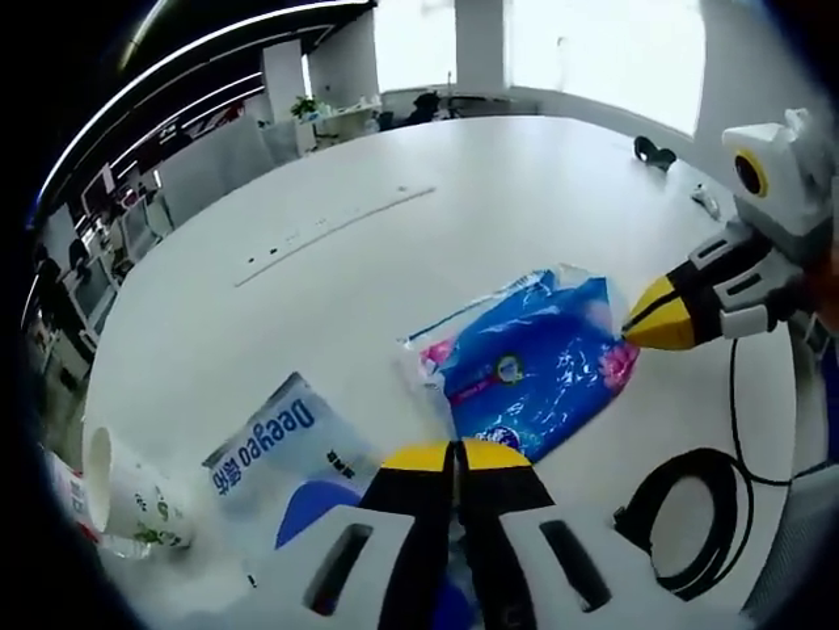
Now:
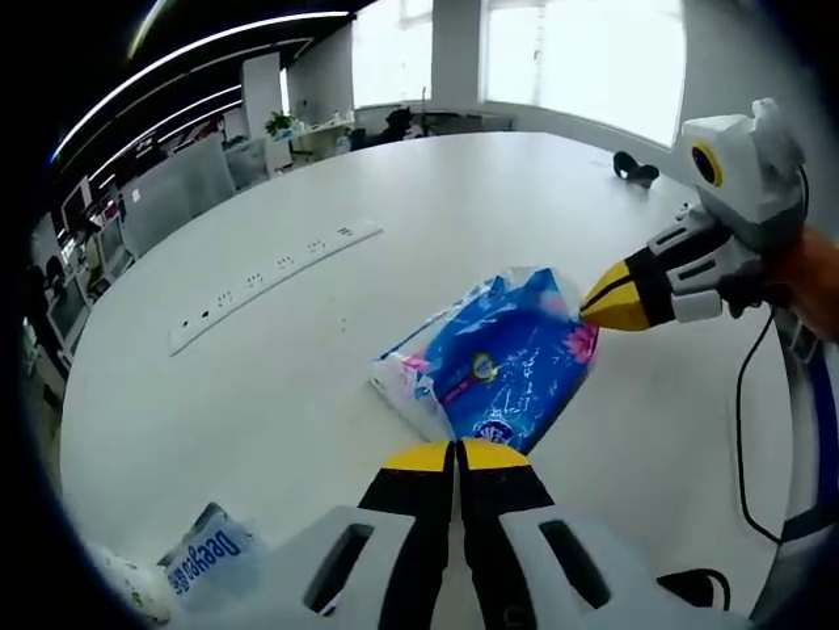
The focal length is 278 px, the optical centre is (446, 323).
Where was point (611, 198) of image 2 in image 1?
[632, 180]
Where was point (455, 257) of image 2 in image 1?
[500, 211]
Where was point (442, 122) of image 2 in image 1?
[468, 106]
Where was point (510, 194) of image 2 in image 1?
[541, 168]
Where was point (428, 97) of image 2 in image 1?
[453, 82]
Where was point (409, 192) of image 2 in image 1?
[452, 163]
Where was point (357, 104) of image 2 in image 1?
[382, 88]
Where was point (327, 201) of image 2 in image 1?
[377, 169]
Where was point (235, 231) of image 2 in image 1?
[289, 194]
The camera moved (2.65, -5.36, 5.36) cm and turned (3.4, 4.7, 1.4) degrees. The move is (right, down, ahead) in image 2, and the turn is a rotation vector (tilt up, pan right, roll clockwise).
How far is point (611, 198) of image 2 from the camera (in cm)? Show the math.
Match in image 1: (632, 180)
Lens distortion: too large to triangulate
Estimated depth ≈ 45.8 cm
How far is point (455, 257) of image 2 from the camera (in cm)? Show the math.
Match in image 1: (500, 211)
Lens distortion: too large to triangulate
Estimated depth ≈ 27.3 cm
